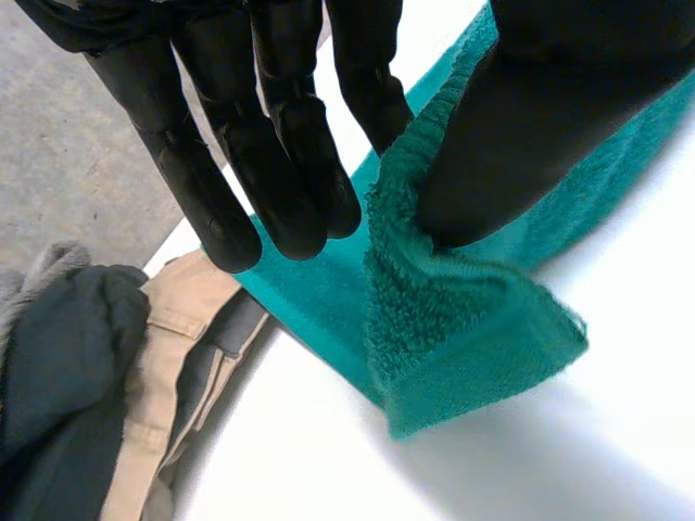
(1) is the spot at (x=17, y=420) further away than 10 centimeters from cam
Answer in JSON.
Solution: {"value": true}
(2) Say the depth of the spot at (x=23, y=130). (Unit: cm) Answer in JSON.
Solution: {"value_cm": 55.3}
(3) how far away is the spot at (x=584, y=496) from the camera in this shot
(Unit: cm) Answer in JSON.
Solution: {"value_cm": 19.3}
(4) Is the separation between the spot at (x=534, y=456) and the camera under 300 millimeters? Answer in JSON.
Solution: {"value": true}
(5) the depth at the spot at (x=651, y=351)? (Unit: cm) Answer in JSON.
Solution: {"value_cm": 21.4}
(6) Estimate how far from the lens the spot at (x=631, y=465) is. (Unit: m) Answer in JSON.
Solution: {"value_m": 0.192}
